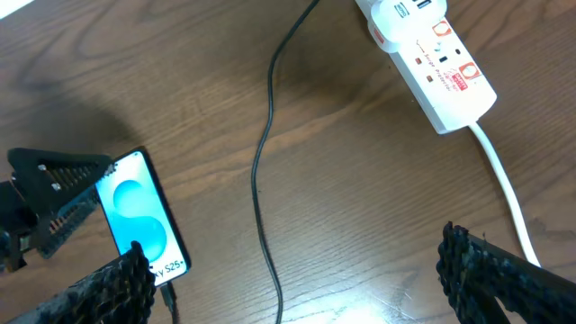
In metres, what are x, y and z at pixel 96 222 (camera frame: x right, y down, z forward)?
(-0.233, 0.077, 0.359)

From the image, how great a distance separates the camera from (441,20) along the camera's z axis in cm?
31.1

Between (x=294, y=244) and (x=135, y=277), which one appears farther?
(x=294, y=244)

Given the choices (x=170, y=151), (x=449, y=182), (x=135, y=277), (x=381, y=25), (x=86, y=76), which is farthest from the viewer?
(x=86, y=76)

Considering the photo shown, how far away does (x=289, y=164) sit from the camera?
33.7 cm

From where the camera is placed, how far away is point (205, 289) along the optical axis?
1.093 feet

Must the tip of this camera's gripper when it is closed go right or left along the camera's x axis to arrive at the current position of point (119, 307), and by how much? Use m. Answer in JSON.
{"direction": "left", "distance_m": 0.048}

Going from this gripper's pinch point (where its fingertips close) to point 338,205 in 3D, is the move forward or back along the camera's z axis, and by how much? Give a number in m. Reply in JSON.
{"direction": "forward", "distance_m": 0.230}

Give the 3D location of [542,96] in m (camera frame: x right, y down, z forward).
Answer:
(0.276, -0.069, 0.310)

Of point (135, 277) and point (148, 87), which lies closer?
point (135, 277)

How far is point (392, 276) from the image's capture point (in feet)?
1.02

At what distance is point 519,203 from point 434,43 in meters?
0.19

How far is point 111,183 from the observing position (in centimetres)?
35.3

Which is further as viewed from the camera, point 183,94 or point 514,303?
point 183,94

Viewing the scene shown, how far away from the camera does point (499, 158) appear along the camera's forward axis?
12.15 inches

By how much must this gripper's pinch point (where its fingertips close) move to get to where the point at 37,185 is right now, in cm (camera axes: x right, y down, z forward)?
(-20.0, -1.5, 13.9)

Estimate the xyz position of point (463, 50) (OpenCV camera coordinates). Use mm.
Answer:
(188, -115, 304)

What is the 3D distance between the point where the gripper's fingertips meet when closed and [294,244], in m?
0.24

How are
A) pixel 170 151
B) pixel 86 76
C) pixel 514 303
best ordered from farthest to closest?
1. pixel 86 76
2. pixel 170 151
3. pixel 514 303

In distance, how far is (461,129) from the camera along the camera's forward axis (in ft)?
1.04

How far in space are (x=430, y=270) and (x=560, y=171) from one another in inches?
6.64

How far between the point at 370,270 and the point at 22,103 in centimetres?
49.6

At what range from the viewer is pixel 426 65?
303mm

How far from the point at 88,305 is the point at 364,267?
0.29 m

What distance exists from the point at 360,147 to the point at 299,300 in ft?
0.60

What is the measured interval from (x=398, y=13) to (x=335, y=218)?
0.714 feet

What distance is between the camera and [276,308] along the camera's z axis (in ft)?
1.05
